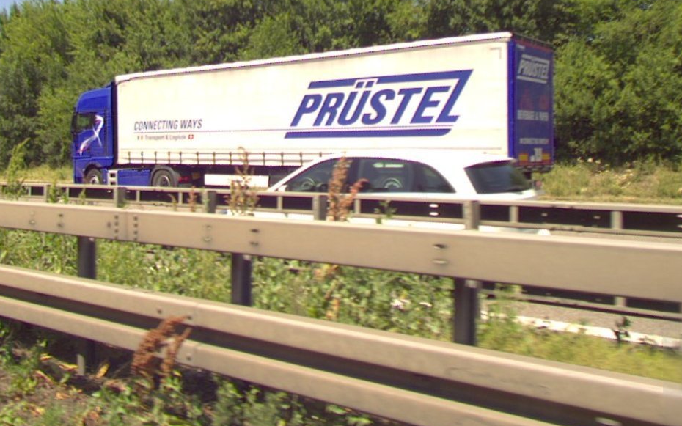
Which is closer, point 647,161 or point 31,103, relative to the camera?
point 647,161

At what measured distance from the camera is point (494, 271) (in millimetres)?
2875

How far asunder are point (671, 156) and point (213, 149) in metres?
16.0

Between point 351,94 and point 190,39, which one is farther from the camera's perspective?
point 190,39

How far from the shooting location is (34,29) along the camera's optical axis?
4637 centimetres

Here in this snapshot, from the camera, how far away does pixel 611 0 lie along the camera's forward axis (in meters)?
26.3

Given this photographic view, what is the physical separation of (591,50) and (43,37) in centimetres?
4001

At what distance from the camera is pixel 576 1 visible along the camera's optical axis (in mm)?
26014

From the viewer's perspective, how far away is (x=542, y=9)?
2701cm

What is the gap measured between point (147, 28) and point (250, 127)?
2440 cm

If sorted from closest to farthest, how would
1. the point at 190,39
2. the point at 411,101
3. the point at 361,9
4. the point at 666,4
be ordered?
the point at 411,101 < the point at 666,4 < the point at 361,9 < the point at 190,39

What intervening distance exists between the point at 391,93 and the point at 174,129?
771 centimetres

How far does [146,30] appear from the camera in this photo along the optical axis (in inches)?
1594

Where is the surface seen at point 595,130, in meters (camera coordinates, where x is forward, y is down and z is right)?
(15.25, -1.62, 5.02)

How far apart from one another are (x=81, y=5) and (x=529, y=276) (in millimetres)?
43413

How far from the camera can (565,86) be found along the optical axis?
15615mm

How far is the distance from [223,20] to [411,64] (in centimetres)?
2072

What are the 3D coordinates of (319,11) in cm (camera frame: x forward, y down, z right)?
(3308, -900, -103)

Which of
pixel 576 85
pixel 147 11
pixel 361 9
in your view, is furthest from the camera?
pixel 147 11

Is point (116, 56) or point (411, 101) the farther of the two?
point (116, 56)

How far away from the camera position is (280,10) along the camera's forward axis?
35.1m

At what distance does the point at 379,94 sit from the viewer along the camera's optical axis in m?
18.1

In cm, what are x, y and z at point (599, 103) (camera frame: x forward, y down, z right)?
(1544, -218, 517)
